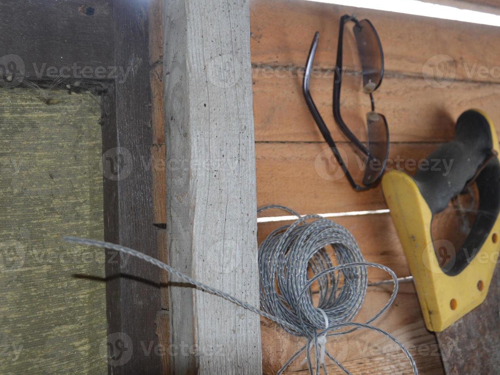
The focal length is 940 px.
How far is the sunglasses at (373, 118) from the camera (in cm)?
75.7
